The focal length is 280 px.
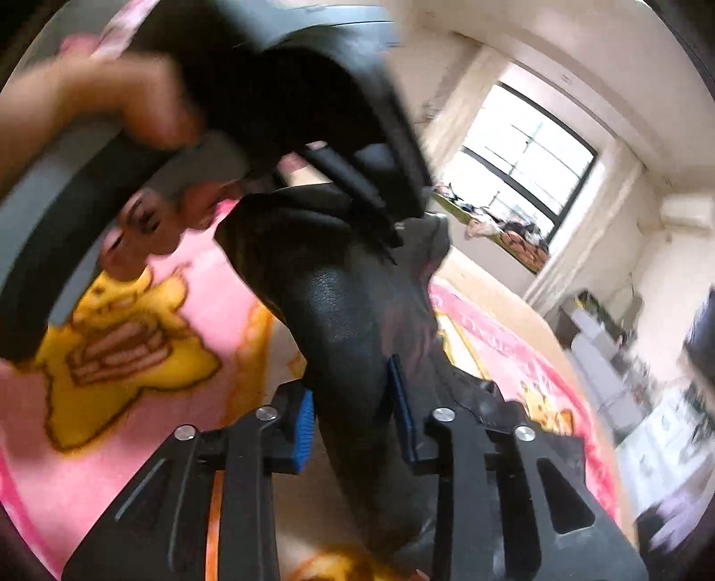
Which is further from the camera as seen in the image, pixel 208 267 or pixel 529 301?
pixel 529 301

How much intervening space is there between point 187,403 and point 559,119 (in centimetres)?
401.6

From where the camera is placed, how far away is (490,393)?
31.3 cm

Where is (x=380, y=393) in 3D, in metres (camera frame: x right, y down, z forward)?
(0.010, 0.039, 0.102)

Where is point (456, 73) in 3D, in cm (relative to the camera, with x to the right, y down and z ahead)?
(110.7, -242.1, 213.0)

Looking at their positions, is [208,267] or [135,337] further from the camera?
[208,267]

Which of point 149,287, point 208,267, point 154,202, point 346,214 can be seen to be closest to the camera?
point 154,202

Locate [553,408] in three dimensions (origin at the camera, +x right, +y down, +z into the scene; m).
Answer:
(0.422, 0.245, 0.434)

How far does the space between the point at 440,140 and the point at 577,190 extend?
1963mm

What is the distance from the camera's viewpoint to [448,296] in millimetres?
651

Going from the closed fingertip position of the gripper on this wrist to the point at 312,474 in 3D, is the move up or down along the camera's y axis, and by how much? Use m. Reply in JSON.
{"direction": "down", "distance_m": 0.090}

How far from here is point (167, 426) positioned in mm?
128

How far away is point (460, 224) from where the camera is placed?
2.650 meters

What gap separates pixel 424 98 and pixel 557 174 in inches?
75.60

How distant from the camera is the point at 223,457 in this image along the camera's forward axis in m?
0.061

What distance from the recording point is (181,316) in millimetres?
205

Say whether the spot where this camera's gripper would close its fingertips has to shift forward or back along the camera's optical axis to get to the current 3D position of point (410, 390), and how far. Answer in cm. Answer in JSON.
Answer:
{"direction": "back", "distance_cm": 3.9}

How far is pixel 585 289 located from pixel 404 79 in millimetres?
3025

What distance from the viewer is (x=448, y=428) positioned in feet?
0.222

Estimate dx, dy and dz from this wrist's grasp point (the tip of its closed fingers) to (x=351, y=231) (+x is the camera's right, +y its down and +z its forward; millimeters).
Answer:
(-3, -66, 1)

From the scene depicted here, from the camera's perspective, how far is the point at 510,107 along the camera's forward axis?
2487mm

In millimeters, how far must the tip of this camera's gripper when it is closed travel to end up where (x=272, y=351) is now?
138

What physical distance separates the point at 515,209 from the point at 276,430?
3.663m

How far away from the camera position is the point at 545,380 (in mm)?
533

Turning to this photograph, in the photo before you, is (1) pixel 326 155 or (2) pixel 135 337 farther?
(2) pixel 135 337

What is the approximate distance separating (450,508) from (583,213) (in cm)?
305.6

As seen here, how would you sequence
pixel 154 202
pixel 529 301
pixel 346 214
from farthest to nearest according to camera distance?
pixel 529 301, pixel 346 214, pixel 154 202
